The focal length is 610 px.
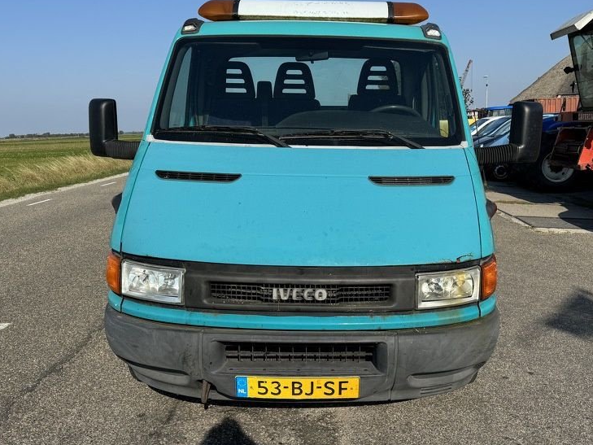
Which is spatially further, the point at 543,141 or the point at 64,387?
the point at 543,141

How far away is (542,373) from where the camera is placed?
3947 mm

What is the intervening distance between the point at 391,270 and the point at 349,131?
3.38 ft

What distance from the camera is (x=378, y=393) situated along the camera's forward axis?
2842 millimetres

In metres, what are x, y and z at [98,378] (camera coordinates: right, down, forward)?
(-1.24, 0.98, 3.93)

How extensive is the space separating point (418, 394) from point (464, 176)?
117cm

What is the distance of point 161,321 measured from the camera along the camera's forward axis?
2909 mm

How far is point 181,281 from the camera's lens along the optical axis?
2.89 meters

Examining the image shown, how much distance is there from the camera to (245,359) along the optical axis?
2853 millimetres

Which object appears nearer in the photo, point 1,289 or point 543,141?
point 1,289

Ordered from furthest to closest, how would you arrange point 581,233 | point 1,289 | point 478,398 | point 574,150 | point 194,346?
point 574,150, point 581,233, point 1,289, point 478,398, point 194,346

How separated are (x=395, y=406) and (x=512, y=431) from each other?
645 millimetres

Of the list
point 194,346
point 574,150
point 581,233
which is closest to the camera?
point 194,346

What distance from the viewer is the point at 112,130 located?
4.20 m

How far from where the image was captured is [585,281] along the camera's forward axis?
6304 mm

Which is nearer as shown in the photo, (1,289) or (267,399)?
(267,399)

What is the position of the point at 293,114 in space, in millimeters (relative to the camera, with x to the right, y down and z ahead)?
(-19, -678, 3835)

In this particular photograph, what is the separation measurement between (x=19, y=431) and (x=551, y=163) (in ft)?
43.0

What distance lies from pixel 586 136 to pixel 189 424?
11270 millimetres

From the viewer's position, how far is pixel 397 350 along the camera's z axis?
2.79 m

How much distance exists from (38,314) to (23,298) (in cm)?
65

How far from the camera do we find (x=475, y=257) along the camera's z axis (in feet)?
9.69

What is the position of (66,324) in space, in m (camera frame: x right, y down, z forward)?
(-1.87, 0.82, 5.08)
